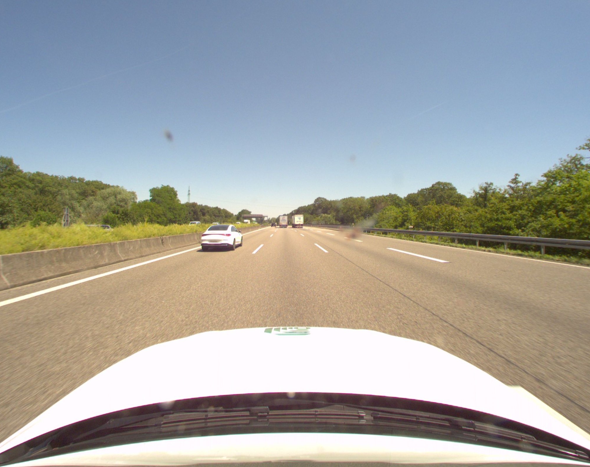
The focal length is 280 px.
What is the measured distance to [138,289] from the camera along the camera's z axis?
6681 mm

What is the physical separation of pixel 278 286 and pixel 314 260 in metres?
4.67

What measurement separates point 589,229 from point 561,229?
93 cm

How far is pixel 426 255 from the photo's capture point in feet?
43.0

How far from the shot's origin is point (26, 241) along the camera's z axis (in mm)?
7957

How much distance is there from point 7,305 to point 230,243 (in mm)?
9833

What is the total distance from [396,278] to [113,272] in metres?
8.72

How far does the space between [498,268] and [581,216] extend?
22.3ft

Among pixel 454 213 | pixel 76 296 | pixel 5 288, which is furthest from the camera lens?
pixel 454 213

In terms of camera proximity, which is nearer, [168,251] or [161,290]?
[161,290]

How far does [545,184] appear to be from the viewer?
16906 mm

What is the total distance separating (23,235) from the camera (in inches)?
342

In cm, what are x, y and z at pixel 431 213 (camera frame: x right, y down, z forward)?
(1304, -195, 2788)

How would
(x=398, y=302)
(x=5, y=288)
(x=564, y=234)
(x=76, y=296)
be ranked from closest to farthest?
(x=398, y=302) → (x=76, y=296) → (x=5, y=288) → (x=564, y=234)

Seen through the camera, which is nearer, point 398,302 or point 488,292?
point 398,302

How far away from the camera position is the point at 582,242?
34.4ft

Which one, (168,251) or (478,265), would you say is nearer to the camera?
(478,265)

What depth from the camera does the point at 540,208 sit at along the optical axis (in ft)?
54.7

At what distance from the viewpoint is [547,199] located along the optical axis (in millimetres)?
15107

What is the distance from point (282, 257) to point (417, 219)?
21021mm

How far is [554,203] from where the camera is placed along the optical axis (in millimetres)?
15181

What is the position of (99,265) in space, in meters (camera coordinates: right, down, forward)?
(-7.21, 1.17, 10.24)

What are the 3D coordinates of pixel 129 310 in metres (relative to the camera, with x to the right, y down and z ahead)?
(-3.00, 1.35, 5.09)
